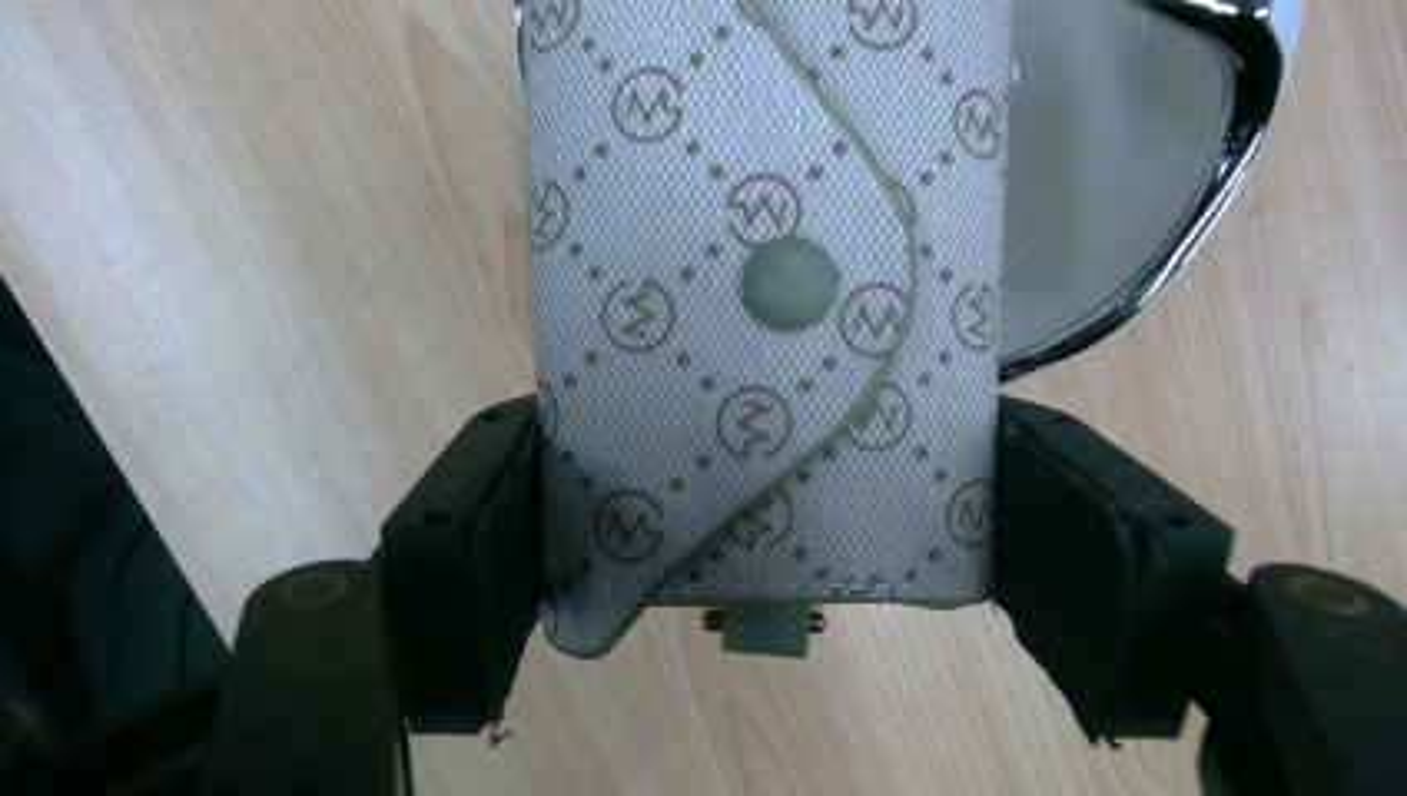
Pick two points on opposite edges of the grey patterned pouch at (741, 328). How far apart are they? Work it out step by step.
True size ~ 5.3 cm
Edge pixels: (539, 328), (993, 328)
Size in pixels = 993 - 539 = 454 px
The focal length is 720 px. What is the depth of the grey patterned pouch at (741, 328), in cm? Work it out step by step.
Distance from the camera = focal length * true size / size in pixels = 720 * 5.3 / 454 = 8.4 cm
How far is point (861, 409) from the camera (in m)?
0.083
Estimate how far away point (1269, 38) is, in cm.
9.7
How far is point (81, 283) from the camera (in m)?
0.196
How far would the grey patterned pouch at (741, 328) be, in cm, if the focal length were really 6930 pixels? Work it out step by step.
Distance from the camera = focal length * true size / size in pixels = 6930 * 5.3 / 454 = 80.9 cm
